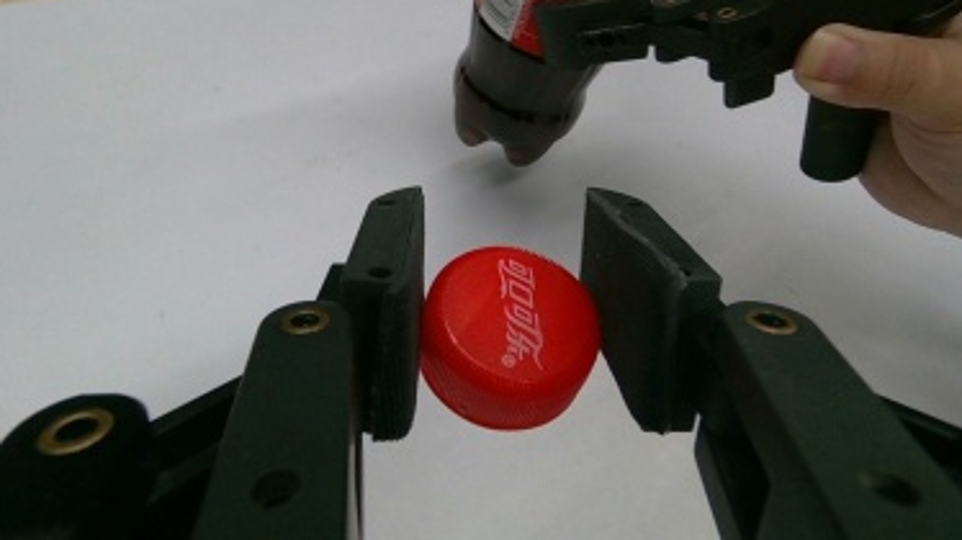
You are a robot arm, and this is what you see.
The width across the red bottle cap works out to 28 millimeters.
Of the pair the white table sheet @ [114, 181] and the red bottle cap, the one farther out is the white table sheet.
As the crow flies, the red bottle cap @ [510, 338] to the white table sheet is 238 millimeters.
